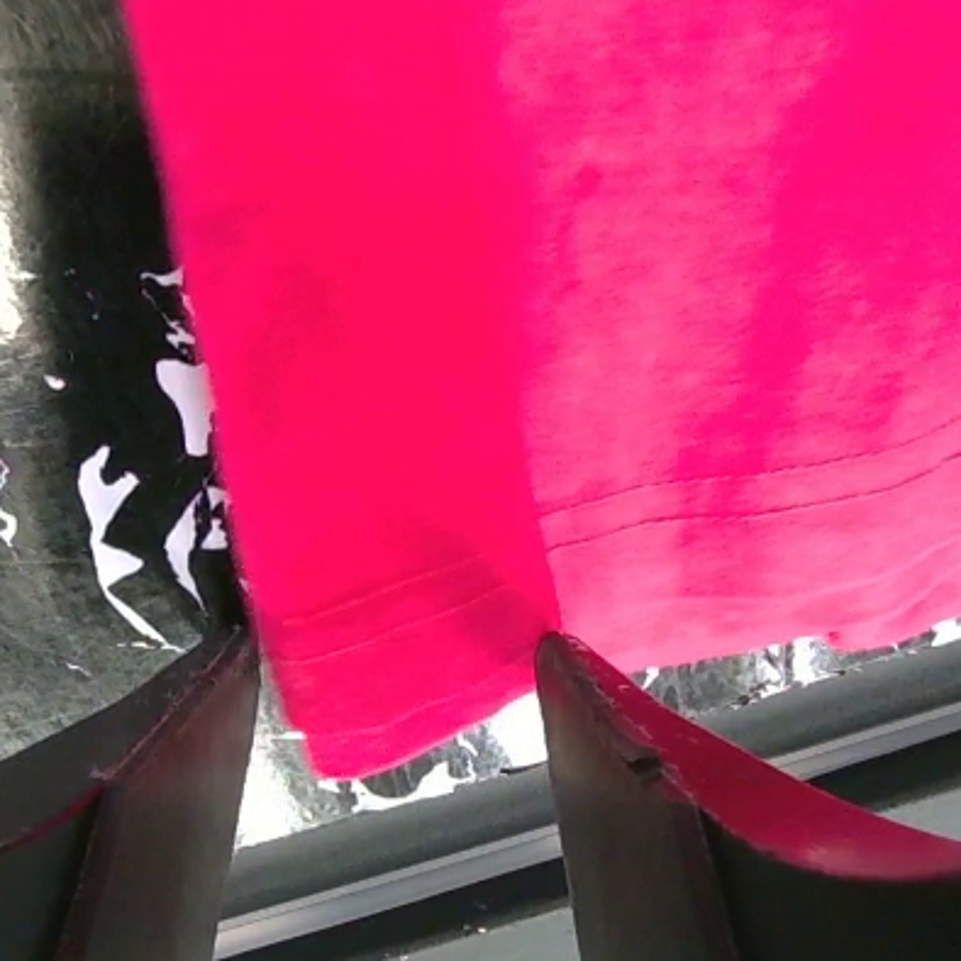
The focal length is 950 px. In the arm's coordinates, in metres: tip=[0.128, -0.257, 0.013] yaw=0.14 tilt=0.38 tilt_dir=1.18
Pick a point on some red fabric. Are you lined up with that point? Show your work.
Red fabric: pixel (706, 298)
Where the gripper would land: (391, 661)
Error right in the image ≈ 0.043 m
Error up in the image ≈ 0.056 m
Image right, in the arm's axes = (cos(yaw), sin(yaw)) = (cos(0.14), sin(0.14)) = (0.990, 0.140)
Image up, in the arm's axes = (-sin(yaw), cos(yaw)) = (-0.140, 0.990)
Move = error right × image right + error up × image up = 0.043 × (0.990, 0.140) + 0.056 × (-0.140, 0.990) = (0.035, 0.061) m
New position = tip + move = (0.128, -0.257) + (0.035, 0.061) = (0.163, -0.196) m
Distance to move = √(0.035² + 0.061²) = 0.070 m
Lined up (within 0.02 m)? 0.070 ≥ 0.02, so no
